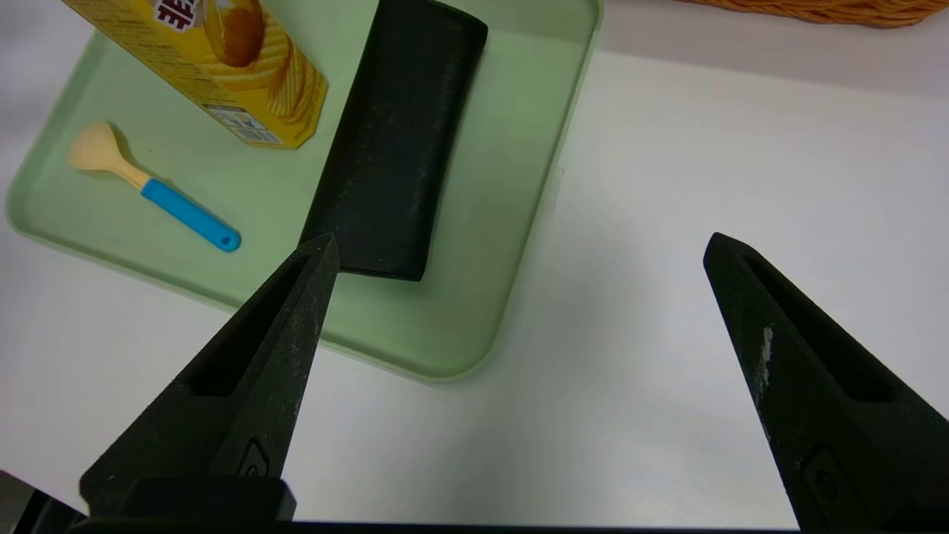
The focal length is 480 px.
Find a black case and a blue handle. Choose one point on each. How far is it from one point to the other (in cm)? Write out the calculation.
Black case: pixel (374, 206), depth ≈ 25.9 cm
Blue handle: pixel (159, 193), depth ≈ 31.5 cm
Offset in the image plane ≈ 15.5 cm
Depth offset = 31.5 − 25.9 = 5.6 cm
Total distance = √(offset in the image plane² + depth offset²) = √(15.5² + 5.6²) = 16.5 cm
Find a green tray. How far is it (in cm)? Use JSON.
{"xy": [420, 327], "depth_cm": 27.4}
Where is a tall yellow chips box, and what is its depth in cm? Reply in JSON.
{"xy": [212, 43], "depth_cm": 23.5}
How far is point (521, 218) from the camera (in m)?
0.28
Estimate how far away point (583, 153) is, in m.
0.28
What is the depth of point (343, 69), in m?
0.33
